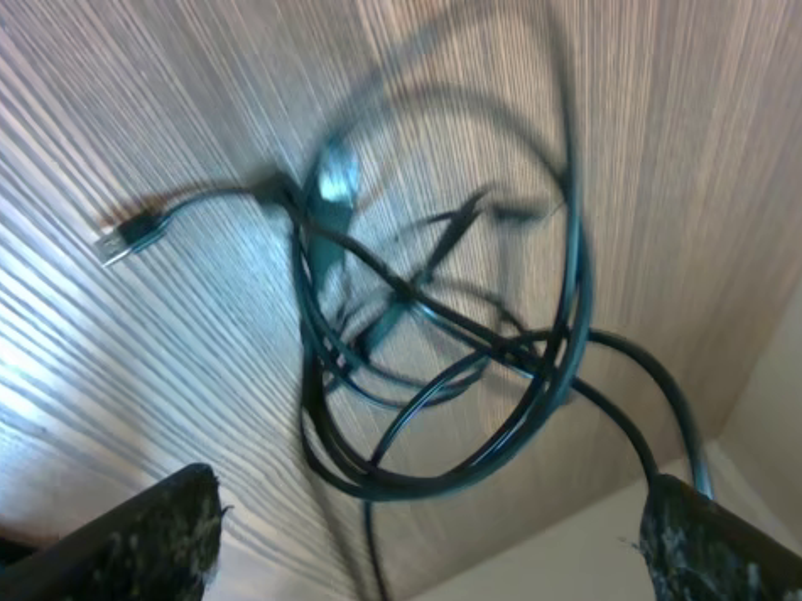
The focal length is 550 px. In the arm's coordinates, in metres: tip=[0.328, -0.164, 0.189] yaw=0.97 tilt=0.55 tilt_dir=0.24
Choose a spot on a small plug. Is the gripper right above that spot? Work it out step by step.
Small plug: at (139, 230)
Going straight down, the gripper lands at: (229, 58)
Error right in the picture ≈ -0.060 m
Error up in the picture ≈ -0.071 m
Picture right, in the arm's axes = (cos(yaw), sin(yaw)) = (cos(0.97), sin(0.97)) = (0.565, 0.825)
Picture up, in the arm's axes = (-sin(yaw), cos(yaw)) = (-0.825, 0.565)
Move = error right × picture right + error up × picture up = -0.060 × (0.565, 0.825) + (-0.071) × (-0.825, 0.565) = (0.025, -0.090) m
Target = tip + move = (0.328, -0.164) + (0.025, -0.090) = (0.353, -0.254) m
Distance to move = √(0.025² + (-0.090)²) = 0.093 m
Lined up (within 0.02 m)? 0.093 ≥ 0.02, so no
